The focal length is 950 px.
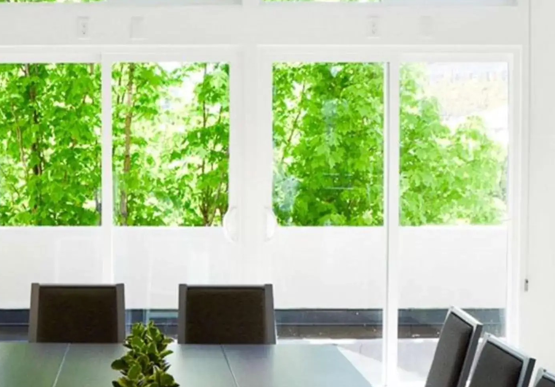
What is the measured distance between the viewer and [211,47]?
220 inches

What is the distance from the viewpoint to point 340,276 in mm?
5850

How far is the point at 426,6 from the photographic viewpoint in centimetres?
575

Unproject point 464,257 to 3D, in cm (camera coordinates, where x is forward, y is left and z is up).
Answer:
(594, -112, -38)

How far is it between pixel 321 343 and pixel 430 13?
2075mm

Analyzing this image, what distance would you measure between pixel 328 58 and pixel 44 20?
5.61 feet

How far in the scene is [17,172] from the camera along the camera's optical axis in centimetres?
554

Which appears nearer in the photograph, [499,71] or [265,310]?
[265,310]

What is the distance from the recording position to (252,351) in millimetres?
3986

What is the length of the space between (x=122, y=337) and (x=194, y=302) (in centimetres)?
37

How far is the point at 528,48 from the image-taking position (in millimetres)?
5871

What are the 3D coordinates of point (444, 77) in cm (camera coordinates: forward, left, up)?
(588, -100, 70)

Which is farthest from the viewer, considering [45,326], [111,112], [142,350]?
[111,112]

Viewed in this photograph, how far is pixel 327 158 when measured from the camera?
18.9 feet

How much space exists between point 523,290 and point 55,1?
3279 mm

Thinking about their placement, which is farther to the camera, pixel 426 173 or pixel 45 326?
pixel 426 173

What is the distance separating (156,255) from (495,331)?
2132mm

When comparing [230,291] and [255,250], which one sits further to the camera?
[255,250]

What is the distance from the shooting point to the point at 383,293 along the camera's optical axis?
5887 mm

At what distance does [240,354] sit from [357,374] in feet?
1.83

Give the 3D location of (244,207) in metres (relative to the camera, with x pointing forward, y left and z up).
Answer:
(5.68, 0.20, -0.08)

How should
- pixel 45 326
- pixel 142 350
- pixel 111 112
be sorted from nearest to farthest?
pixel 142 350, pixel 45 326, pixel 111 112

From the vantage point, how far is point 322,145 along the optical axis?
5758 millimetres
